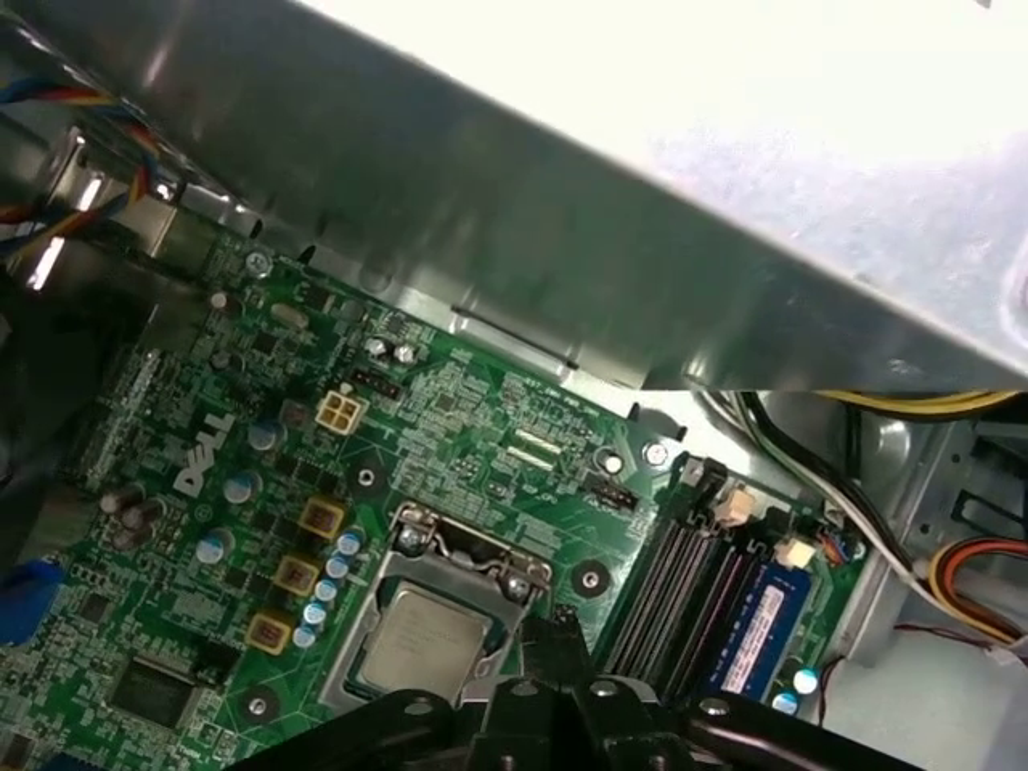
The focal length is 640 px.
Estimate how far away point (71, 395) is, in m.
0.13
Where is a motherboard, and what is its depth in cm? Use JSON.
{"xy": [338, 498], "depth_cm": 19.1}
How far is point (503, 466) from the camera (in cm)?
19.6
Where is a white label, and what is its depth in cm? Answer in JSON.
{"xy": [747, 654], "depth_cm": 18.0}
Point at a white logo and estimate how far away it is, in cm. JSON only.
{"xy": [201, 456], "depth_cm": 18.8}
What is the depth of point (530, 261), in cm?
10.0
